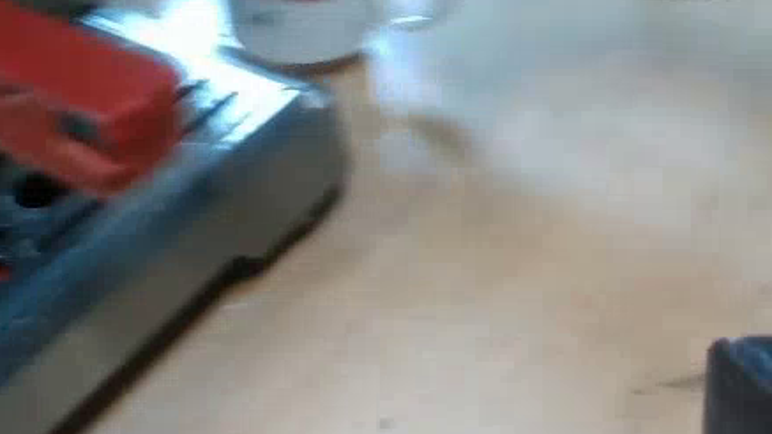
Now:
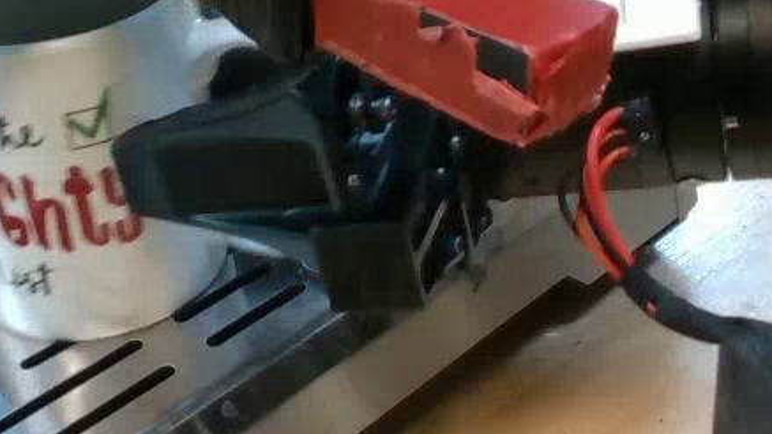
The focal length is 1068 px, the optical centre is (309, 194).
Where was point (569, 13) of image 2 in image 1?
[139, 74]
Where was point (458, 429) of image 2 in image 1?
[145, 416]
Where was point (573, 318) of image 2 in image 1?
[249, 293]
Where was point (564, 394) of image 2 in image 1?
[243, 367]
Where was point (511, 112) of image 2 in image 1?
[92, 171]
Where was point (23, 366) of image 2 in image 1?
out of view
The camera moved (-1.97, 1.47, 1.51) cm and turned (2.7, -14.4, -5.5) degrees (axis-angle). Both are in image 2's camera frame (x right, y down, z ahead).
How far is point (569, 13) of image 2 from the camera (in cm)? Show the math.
Match in image 1: (139, 74)
Lens distortion: small
Corrected for the turn = (139, 74) rotated by (-2.7, 14.4, 5.5) degrees = (419, 123)
Shift in x = 419 − 569 = -150 px
Pixels from centre = 419 − 309 = 110 px
Depth = (focal length × move right − pixels from centre × move ahead) ÷ shift = (1068 × (-1.97) − 110 × 1.51) ÷ (-150) = (-2103.96 − 166.1) ÷ (-150) = -2270.06 ÷ (-150) = 15.1 cm
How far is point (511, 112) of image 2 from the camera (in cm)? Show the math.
Match in image 1: (92, 171)
Lens distortion: small
Corrected for the turn = (92, 171) rotated by (-2.7, 14.4, 5.5) degrees = (364, 214)
Shift in x = 364 − 511 = -147 px
Pixels from centre = 364 − 309 = 55 px
Depth = (focal length × move right − pixels from centre × move ahead) ÷ shift = (1068 × (-1.97) − 55 × 1.51) ÷ (-147) = (-2103.96 − 83.05) ÷ (-147) = -2187.01 ÷ (-147) = 14.9 cm
